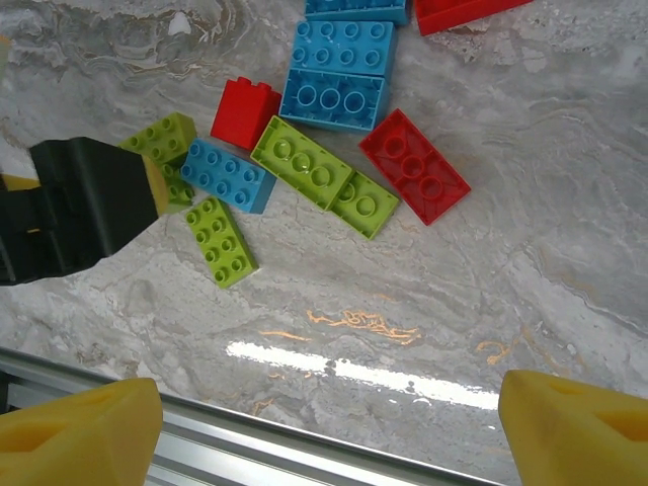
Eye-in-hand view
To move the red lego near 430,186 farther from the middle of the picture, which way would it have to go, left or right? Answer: Right
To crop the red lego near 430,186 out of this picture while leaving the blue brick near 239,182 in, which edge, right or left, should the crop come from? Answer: Right
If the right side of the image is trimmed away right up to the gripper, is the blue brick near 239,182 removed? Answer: No
